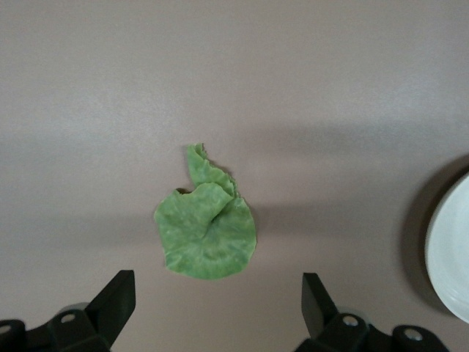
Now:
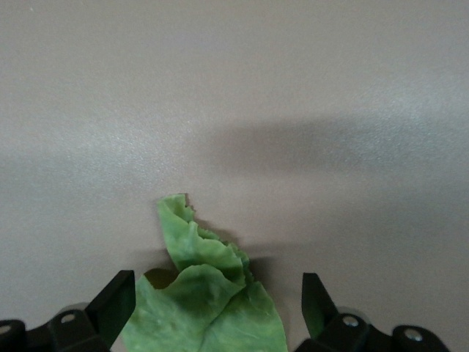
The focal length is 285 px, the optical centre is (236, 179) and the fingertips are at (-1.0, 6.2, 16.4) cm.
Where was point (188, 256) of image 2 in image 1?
[202, 179]
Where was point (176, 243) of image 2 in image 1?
[195, 171]
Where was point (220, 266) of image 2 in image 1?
[220, 185]
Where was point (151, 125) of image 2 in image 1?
[184, 100]
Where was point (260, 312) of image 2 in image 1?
[241, 215]
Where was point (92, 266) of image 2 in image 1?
[142, 184]
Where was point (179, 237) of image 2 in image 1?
[198, 168]
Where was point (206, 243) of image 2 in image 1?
[213, 171]
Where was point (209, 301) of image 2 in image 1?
[213, 204]
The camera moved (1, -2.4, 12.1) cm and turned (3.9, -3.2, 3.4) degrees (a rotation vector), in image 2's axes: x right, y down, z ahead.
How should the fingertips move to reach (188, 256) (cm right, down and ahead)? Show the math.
Match in image 1: (202, 179)
Lens distortion: small
Corrected for the turn = (202, 179) rotated by (-3.9, 3.2, -3.4) degrees = (219, 200)
Shift in y = 200 - 256 = -56 px
Pixels from centre = 200 - 179 = 21 px
Depth = (focal length · move down - pixels from centre · move ahead) / shift = (285 · (-2.4) - 21 · 12.1) / (-56) = (-684 - 254.1) / (-56) = -938.1 / (-56) = 16.8 cm
Right of the camera = (x - centre x) · depth / focal length = (188 - 236) · 16.8 / 285 = -2.8 cm
Down from the camera = (y - centre y) · depth / focal length = (256 - 179) · 16.8 / 285 = 4.5 cm
From the fingertips = (right, down, depth) - fingertips = (-2.8, 4.5, 16.8) - (-1.0, 6.2, 16.4) = (-1.8, -1.7, 0.4) cm
Would closing now pinch that exact spot? maybe
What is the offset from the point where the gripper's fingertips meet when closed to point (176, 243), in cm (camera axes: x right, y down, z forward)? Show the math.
Match in image 1: (195, 171)
Lens distortion: small
Corrected for the turn = (195, 171) rotated by (-3.9, 3.2, -3.4) degrees = (211, 192)
Shift in y = 192 - 243 = -51 px
Pixels from centre = 192 - 179 = 13 px
Depth = (focal length · move down - pixels from centre · move ahead) / shift = (285 · (-2.4) - 13 · 12.1) / (-51) = (-684 - 157.3) / (-51) = -841.3 / (-51) = 16.5 cm
Right of the camera = (x - centre x) · depth / focal length = (176 - 236) · 16.5 / 285 = -3.5 cm
Down from the camera = (y - centre y) · depth / focal length = (243 - 179) · 16.5 / 285 = 3.7 cm
From the fingertips = (right, down, depth) - fingertips = (-3.5, 3.7, 16.5) - (-1.0, 6.2, 16.4) = (-2.5, -2.5, 0.1) cm
Would closing now pinch that exact spot? no
